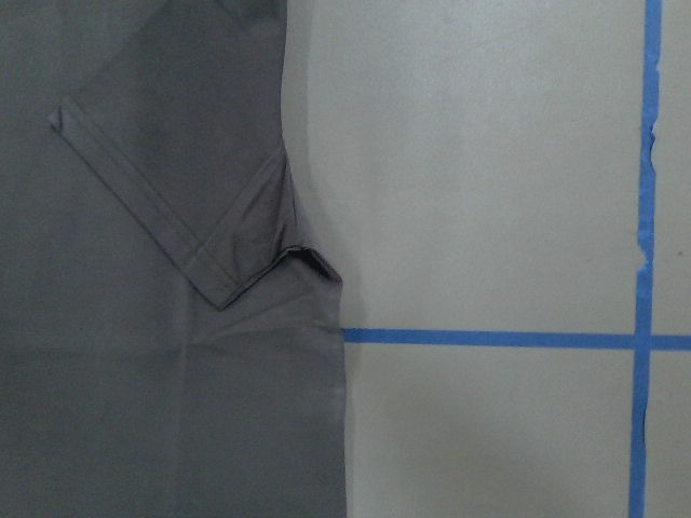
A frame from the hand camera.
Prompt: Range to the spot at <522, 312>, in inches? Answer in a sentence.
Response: The spot at <522, 312> appears at a camera distance of 12.6 inches.

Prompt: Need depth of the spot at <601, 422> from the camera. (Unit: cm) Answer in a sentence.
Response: From the lens, the spot at <601, 422> is about 31.7 centimetres away.

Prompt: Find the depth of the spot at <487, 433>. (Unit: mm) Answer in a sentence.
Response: The range from the camera to the spot at <487, 433> is 322 millimetres.

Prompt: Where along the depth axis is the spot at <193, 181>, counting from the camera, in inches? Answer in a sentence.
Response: The distance from the camera to the spot at <193, 181> is 13.0 inches.

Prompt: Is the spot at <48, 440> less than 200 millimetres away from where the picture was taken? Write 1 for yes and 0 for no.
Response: 0

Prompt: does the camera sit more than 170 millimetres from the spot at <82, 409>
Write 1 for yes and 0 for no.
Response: 1

